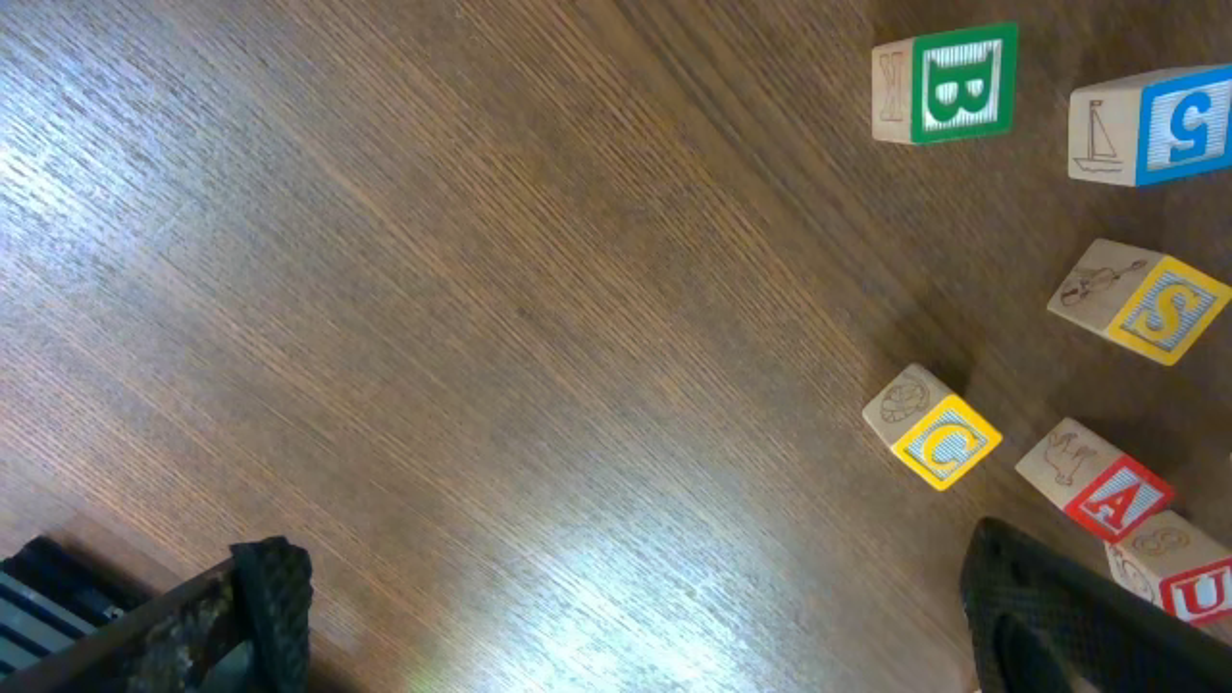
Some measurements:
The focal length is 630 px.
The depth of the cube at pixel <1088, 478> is 0.230 meters.
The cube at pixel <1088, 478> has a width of 0.029 meters.
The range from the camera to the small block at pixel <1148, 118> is 0.184 meters.
